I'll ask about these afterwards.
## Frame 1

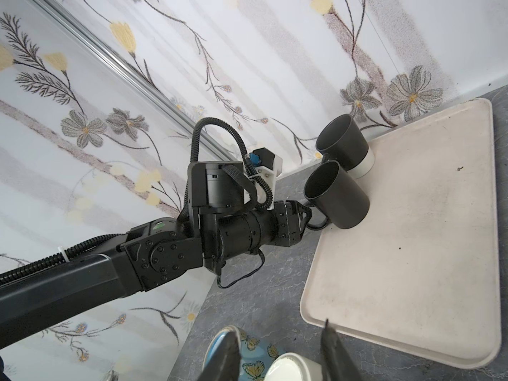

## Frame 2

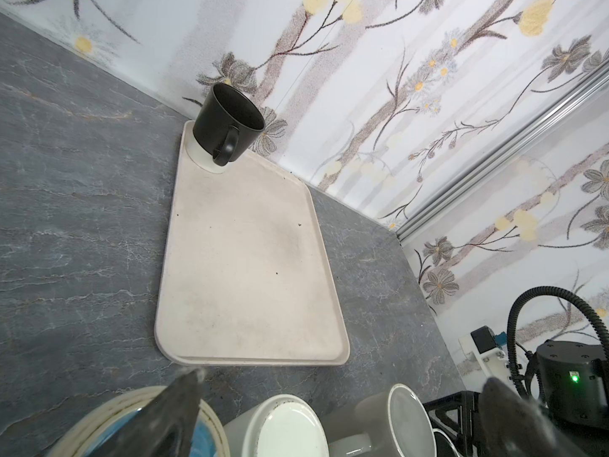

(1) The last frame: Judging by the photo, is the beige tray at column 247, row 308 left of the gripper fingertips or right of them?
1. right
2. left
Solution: 2
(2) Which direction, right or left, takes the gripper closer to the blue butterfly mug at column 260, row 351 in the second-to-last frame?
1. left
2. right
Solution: 1
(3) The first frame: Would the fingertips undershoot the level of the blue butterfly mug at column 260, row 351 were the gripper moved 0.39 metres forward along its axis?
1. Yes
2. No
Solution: 2
